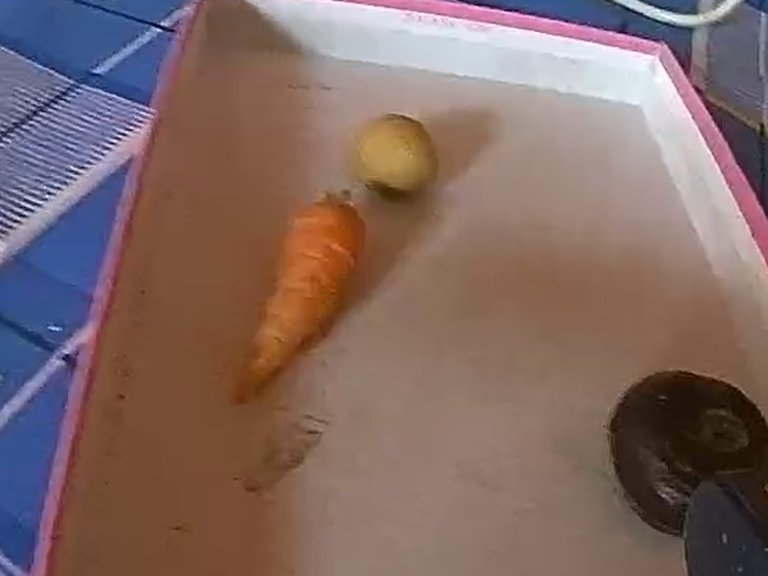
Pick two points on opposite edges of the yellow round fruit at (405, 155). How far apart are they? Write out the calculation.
Physical size ≈ 2.6 cm
Edge pixels: (352, 155), (436, 155)
Apparent size = 436 − 352 = 84 px
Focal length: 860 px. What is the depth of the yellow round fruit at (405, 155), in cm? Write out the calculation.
Depth = focal length × physical size ÷ apparent size = 860 × 2.6 ÷ 84 = 26.6 cm
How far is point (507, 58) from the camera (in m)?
0.33
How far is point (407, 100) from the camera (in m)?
0.31
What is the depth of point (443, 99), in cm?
31.9
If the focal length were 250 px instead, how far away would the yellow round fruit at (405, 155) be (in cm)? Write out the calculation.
Depth = focal length × physical size ÷ apparent size = 250 × 2.6 ÷ 84 = 7.7 cm
